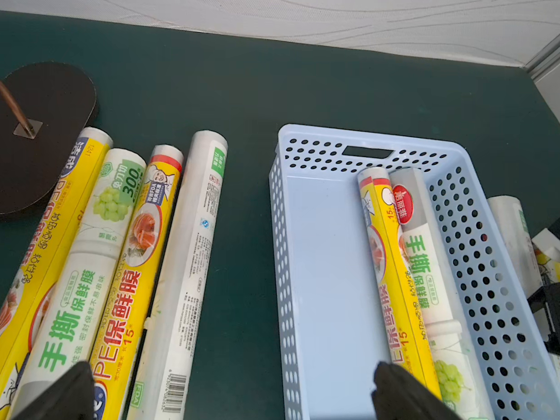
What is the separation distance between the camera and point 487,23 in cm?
63.7

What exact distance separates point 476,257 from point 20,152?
1.830 feet

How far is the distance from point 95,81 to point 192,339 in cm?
37.1

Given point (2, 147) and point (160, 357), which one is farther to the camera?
point (2, 147)

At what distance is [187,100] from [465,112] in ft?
1.651

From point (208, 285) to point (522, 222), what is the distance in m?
0.428

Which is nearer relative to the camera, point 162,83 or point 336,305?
point 336,305

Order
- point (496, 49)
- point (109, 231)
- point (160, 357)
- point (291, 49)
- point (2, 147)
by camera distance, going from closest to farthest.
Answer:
point (160, 357) < point (109, 231) < point (2, 147) < point (291, 49) < point (496, 49)

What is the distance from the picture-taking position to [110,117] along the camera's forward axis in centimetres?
39.7

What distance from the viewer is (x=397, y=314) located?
36.0 centimetres

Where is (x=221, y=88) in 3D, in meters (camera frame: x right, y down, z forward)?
(-0.095, -0.181, 0.477)

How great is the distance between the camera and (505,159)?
0.587 meters

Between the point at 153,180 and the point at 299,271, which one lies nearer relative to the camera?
the point at 153,180

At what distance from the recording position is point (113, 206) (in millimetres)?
300

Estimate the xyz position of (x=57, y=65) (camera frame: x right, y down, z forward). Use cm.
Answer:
(-31.2, -18.9, 38.8)

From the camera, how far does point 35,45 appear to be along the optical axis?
411 millimetres

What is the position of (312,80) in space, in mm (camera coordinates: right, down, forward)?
(52, -210, 542)

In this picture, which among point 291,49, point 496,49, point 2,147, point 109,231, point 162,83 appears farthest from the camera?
point 496,49

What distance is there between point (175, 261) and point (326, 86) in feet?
1.296

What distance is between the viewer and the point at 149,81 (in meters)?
0.442

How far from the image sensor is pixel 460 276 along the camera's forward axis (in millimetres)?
419

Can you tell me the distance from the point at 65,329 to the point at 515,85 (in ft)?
2.872

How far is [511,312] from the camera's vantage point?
0.359 meters
